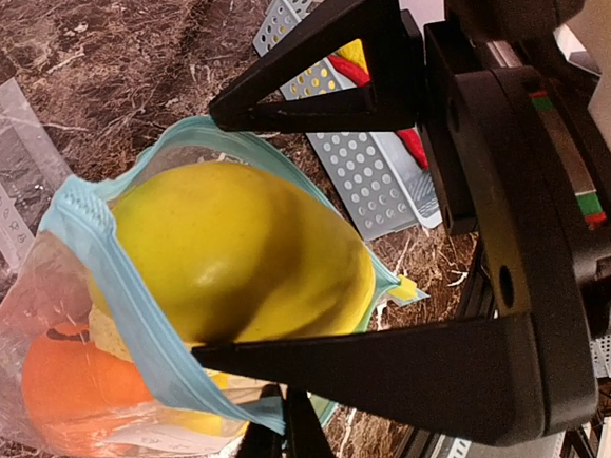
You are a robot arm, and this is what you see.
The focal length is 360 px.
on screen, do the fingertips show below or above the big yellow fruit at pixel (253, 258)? below
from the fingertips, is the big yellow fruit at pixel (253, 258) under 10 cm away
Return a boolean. true
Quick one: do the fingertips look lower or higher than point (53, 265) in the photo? lower
